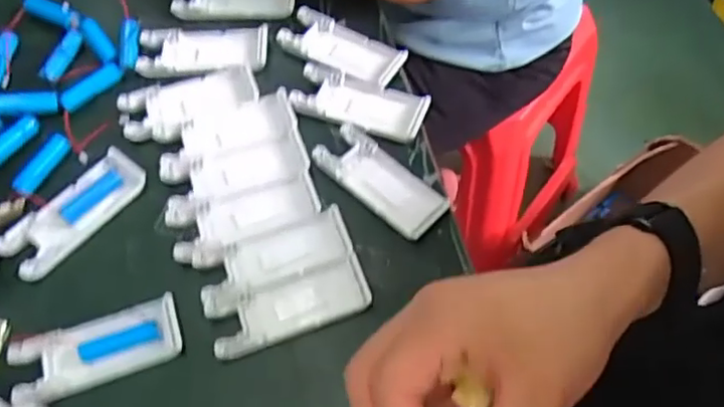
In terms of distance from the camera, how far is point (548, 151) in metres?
1.40

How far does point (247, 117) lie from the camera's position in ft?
1.68

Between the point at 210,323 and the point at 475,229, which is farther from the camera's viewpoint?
the point at 475,229

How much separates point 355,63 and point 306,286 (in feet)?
0.68

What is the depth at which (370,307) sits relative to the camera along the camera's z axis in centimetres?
42.0

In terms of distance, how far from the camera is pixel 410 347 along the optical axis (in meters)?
0.26

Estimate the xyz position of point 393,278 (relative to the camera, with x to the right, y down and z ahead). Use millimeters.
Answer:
(22, 52, 434)

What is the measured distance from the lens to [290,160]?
1.592 feet

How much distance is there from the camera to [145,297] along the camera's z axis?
435 mm

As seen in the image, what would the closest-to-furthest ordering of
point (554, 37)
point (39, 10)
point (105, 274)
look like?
point (105, 274), point (39, 10), point (554, 37)

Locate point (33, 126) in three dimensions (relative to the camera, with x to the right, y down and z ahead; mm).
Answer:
(-254, -59, 511)

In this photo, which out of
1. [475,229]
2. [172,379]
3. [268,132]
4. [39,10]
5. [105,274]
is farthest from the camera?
[475,229]

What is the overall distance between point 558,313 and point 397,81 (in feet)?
0.98

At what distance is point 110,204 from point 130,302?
82 mm

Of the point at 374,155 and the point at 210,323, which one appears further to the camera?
the point at 374,155

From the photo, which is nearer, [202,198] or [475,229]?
[202,198]

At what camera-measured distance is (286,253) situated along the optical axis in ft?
1.47

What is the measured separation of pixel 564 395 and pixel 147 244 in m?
0.32

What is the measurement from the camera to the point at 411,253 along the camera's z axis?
44.4 centimetres

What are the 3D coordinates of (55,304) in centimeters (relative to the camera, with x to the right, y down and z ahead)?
(-20.8, 7.0, 44.3)

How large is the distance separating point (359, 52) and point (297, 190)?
145 mm

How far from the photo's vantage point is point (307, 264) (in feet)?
1.44

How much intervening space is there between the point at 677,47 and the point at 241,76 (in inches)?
56.19
